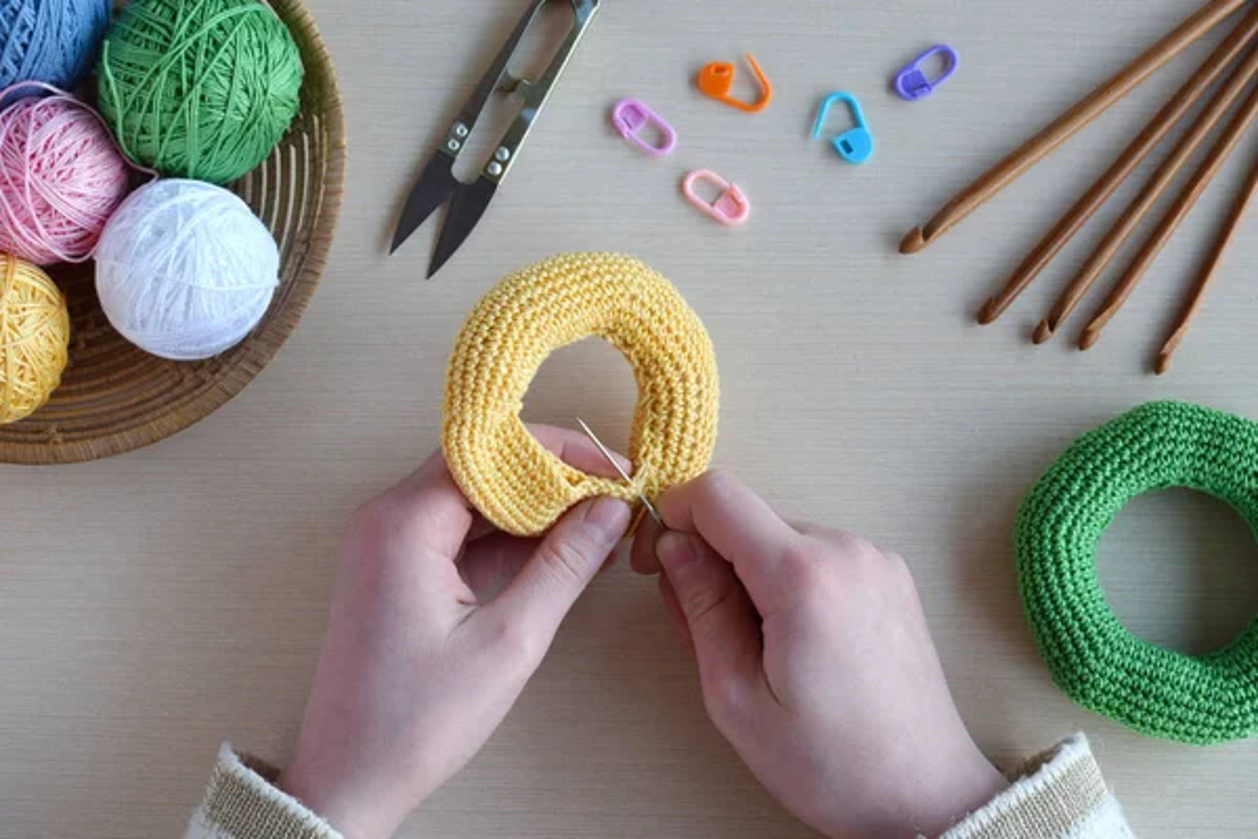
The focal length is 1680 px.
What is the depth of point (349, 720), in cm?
44.7
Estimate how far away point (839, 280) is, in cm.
51.5
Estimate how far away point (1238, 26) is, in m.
0.518
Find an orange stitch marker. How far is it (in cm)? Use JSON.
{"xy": [724, 84], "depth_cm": 51.8}
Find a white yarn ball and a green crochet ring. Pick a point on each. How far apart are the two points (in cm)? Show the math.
White yarn ball: at (185, 269), depth ≈ 46.1 cm
Green crochet ring: at (1080, 596), depth ≈ 48.6 cm
Difference in the image plane ≈ 26.9 cm
Depth difference = 48.6 - 46.1 = 2.5 cm
Distance = √(difference in the image plane² + depth difference²) = √(26.9² + 2.5²) = 27.0 cm
